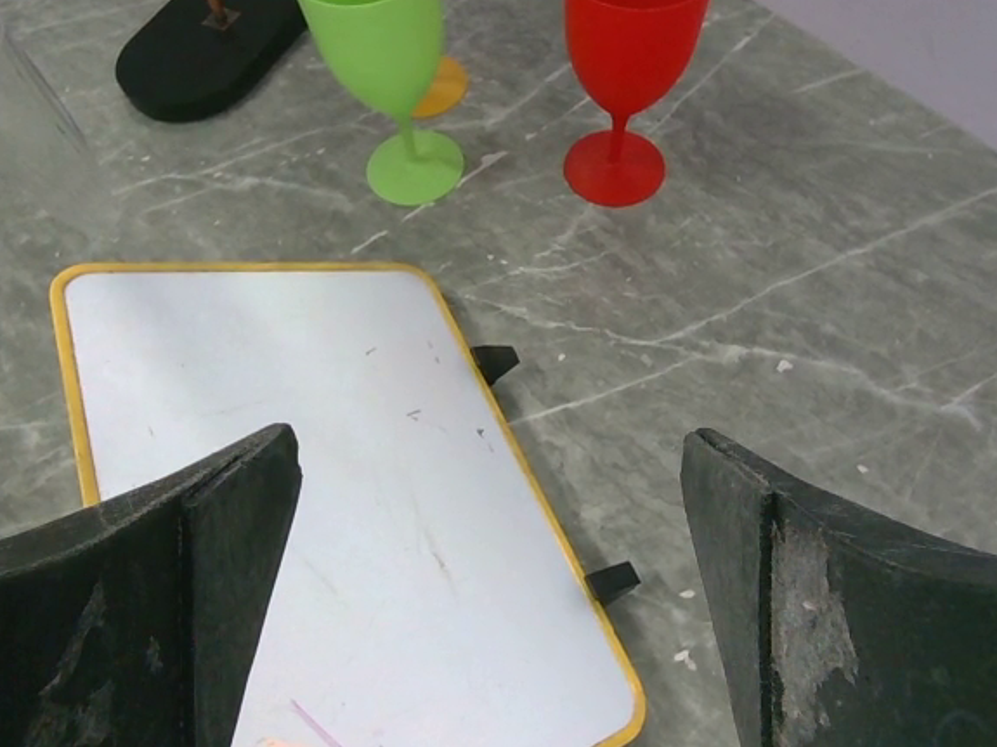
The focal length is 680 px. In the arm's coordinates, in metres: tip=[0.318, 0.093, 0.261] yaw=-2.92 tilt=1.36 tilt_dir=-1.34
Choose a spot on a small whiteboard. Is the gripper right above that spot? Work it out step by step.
Small whiteboard: pixel (439, 643)
Where the gripper would land: (533, 587)
Offset right in the picture: about -0.040 m
Offset up in the picture: about -0.029 m
Picture right, in the arm's axes = (cos(yaw), sin(yaw)) = (cos(-2.92), sin(-2.92)) = (-0.976, -0.220)
Picture up, in the arm's axes = (-sin(yaw), cos(yaw)) = (0.220, -0.976)
Move = offset right * picture right + offset up * picture up = -0.040 * (-0.976, -0.220) + (-0.029) * (0.220, -0.976) = (0.033, 0.037) m
New position = tip + move = (0.318, 0.093) + (0.033, 0.037) = (0.351, 0.130) m
Length of the move = sqrt(0.033^2 + 0.037^2) = 0.050 m
Lined up (within 0.02 m)? 0.050 >= 0.02, so no
